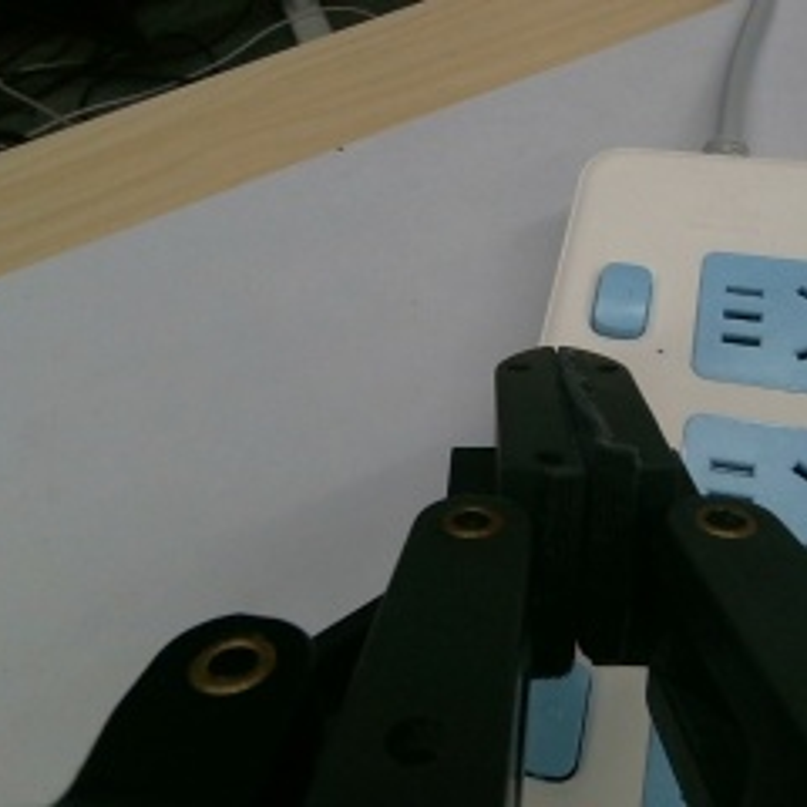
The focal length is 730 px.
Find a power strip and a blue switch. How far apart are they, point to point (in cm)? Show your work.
Power strip: at (771, 337), depth ≈ 14.9 cm
Blue switch: at (623, 300), depth ≈ 15.6 cm
Offset across the image ≈ 3.0 cm
Depth offset = 15.6 - 14.9 = 0.7 cm
Total distance = √(offset across the image² + depth offset²) = √(3.0² + 0.7²) = 3.1 cm
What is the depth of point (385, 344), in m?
0.195
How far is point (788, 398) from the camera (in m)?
0.142
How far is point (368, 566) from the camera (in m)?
0.163
